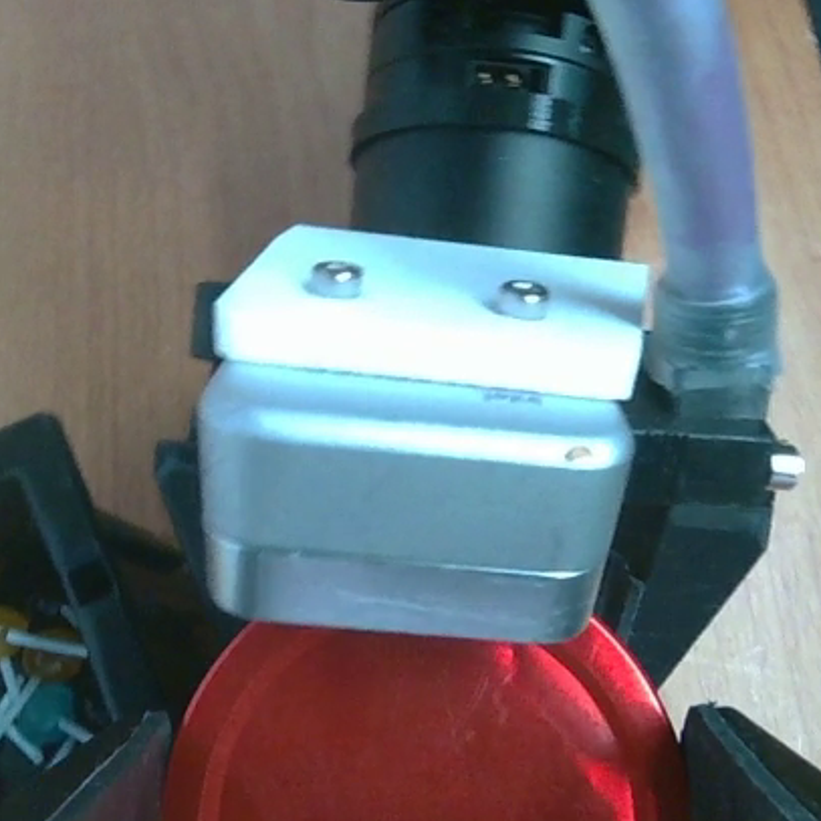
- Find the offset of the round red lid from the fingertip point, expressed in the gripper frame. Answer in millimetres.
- Left: 5 millimetres, down: 0 millimetres, back: 4 millimetres.
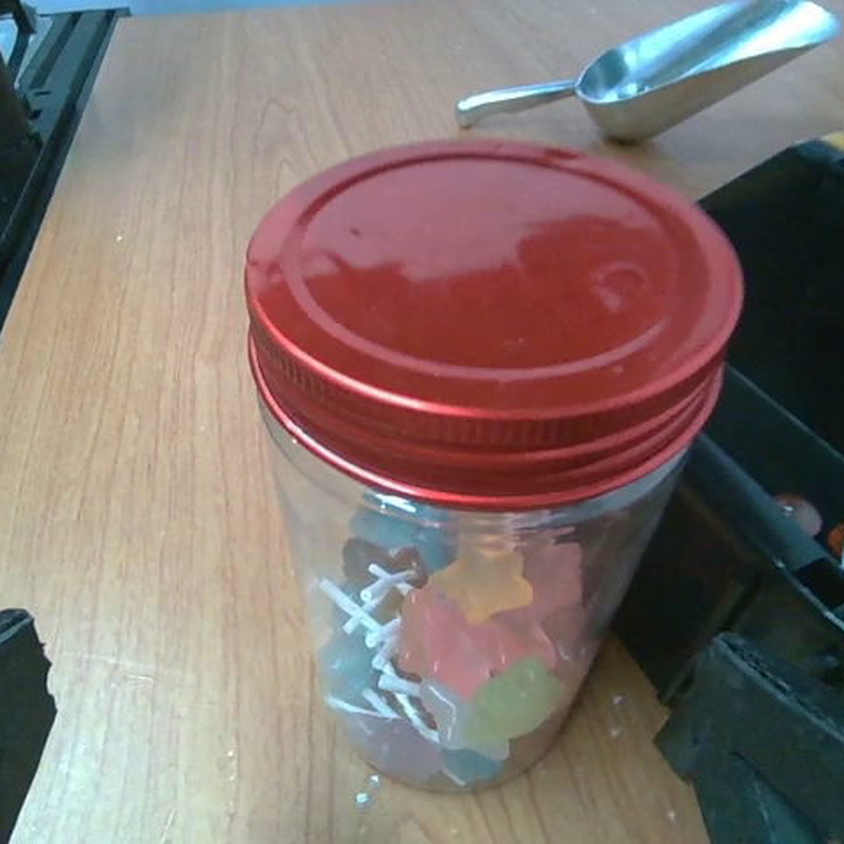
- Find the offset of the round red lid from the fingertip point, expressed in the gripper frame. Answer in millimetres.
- Right: 13 millimetres, up: 48 millimetres, forward: 6 millimetres.
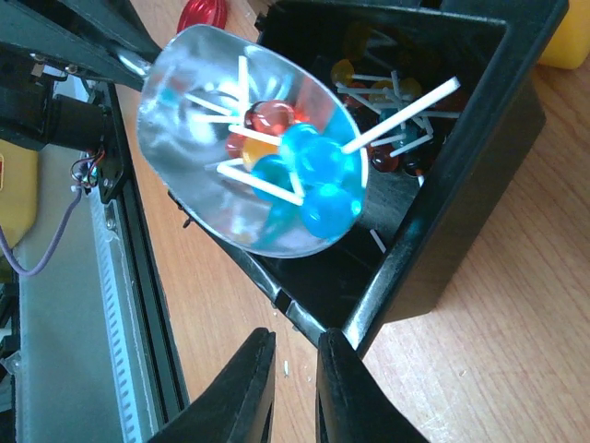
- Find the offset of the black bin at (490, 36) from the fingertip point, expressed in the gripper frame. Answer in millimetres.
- Right: 54 millimetres, up: 75 millimetres, forward: 44 millimetres.
